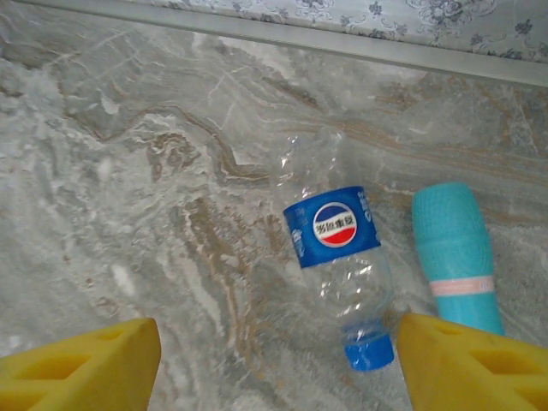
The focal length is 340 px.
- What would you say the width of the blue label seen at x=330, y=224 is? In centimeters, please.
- I'd say 5.2 cm.
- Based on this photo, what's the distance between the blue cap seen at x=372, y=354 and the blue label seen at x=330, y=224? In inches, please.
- 3.3 in or so.
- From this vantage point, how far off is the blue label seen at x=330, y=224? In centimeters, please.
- Approximately 20.4 cm.
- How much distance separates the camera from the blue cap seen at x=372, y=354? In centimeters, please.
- 20.4 cm, roughly.
